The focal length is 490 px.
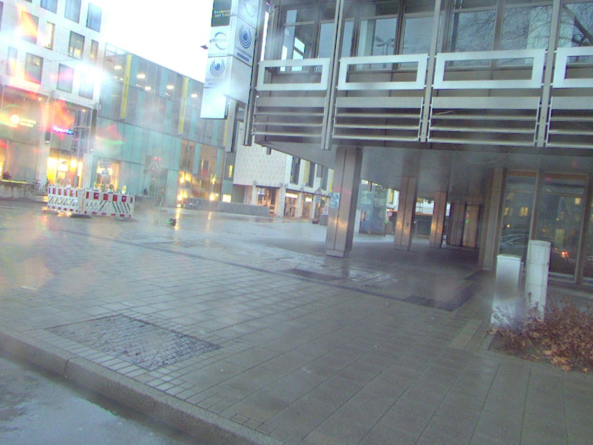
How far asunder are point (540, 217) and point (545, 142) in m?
4.44

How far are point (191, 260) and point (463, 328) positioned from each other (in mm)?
5638

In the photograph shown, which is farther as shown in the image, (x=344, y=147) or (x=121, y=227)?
(x=121, y=227)

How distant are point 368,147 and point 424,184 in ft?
36.7

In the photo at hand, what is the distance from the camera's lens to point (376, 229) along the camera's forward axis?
145 feet

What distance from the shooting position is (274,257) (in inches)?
511

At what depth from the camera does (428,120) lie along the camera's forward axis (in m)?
11.8

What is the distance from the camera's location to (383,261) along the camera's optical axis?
1458cm

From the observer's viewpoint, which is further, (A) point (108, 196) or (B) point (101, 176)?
(B) point (101, 176)

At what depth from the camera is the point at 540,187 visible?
14366 millimetres

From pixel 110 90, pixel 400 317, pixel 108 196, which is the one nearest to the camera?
pixel 400 317

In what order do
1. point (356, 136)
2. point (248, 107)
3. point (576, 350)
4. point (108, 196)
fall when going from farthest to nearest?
point (108, 196)
point (248, 107)
point (356, 136)
point (576, 350)

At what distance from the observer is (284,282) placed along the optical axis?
904 centimetres

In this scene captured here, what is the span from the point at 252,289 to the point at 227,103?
998 centimetres

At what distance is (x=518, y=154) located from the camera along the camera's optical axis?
12.0 metres

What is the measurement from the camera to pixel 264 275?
31.2ft

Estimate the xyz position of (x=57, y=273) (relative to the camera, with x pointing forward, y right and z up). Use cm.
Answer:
(725, -359, -74)

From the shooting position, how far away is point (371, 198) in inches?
1702

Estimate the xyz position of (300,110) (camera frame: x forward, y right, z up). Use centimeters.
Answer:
(1440, 11, 319)

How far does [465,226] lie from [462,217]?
0.74m

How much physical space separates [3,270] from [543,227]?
13663 mm

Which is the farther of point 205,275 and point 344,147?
point 344,147

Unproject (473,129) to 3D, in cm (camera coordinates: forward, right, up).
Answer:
(1126, 402, 203)
